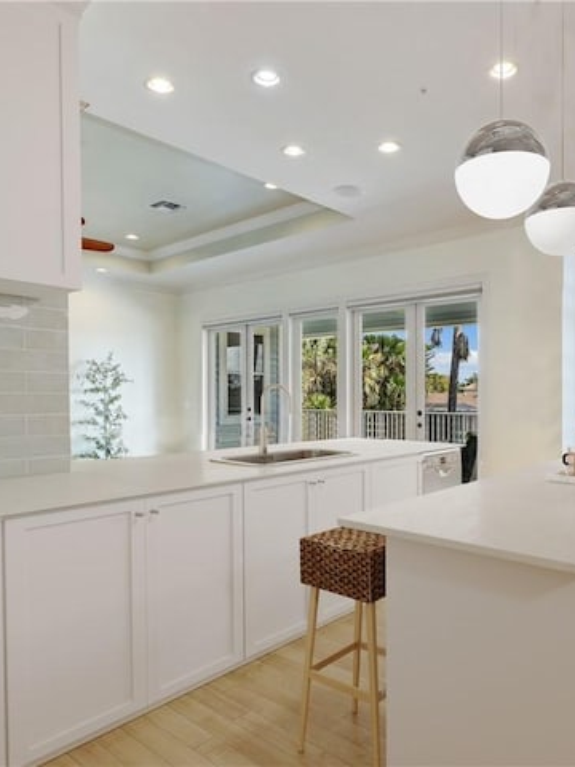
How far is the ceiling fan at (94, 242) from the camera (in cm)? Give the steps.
Edge pixels: (80, 219), (114, 250)
Physical size ≈ 26.9 cm
Size in pixels = √((114 - 80)² + (250 - 219)²) = 46 px
Focal length ≈ 560 px
Distance from the camera = focal length × physical size / size in pixels = 560 × 26.9 / 46 = 327.5 cm
